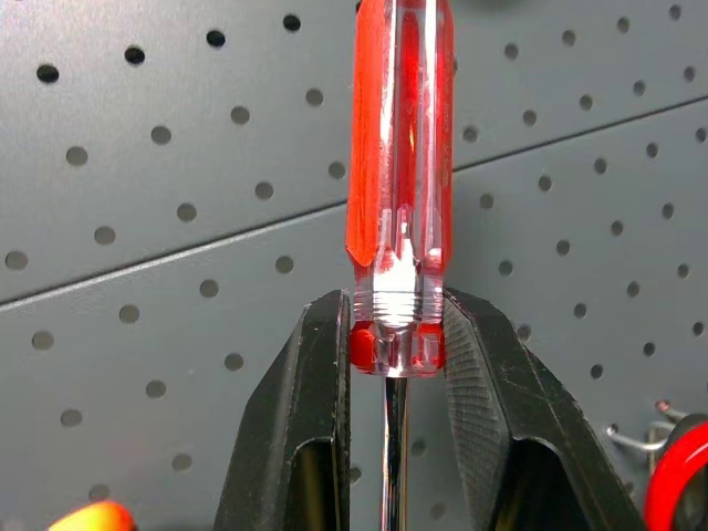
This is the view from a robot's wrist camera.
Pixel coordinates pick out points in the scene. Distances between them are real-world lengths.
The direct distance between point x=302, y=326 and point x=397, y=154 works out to 5 centimeters.
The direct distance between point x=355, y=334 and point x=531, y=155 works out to 15 centimeters.
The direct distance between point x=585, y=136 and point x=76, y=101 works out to 22 centimeters.
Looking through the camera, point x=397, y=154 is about 10 centimeters away.
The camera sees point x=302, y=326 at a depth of 8 centimeters.
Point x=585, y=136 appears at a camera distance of 20 centimeters.
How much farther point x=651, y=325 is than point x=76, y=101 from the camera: 5 centimeters.
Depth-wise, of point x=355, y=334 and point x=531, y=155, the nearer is point x=355, y=334.
